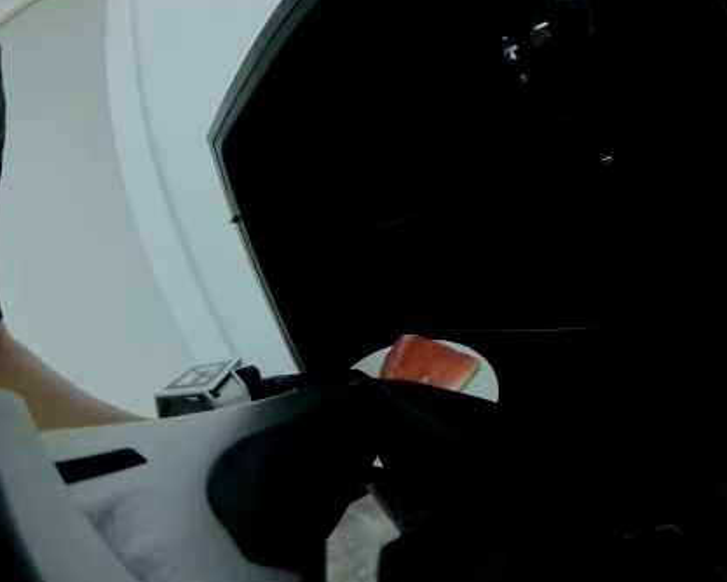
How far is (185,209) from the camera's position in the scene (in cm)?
56.7

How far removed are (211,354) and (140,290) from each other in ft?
0.819

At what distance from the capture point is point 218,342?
0.642m

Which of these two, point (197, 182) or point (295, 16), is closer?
point (295, 16)

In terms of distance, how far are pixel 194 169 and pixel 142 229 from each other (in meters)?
0.199

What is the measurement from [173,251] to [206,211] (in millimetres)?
130

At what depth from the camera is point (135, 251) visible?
547 millimetres

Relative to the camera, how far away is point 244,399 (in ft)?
0.738

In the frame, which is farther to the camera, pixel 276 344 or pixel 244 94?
pixel 276 344

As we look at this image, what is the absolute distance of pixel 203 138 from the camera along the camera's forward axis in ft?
1.797

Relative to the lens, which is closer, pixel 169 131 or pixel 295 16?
pixel 295 16

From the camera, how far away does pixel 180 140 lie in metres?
0.530

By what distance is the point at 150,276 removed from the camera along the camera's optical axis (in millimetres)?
571

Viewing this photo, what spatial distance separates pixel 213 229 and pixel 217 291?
0.513ft

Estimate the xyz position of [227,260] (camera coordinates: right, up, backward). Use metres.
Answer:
(-0.341, 0.070, -0.619)

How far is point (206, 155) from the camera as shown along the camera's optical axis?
0.559 meters

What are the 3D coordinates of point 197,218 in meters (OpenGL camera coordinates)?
(-0.413, 0.168, -0.580)
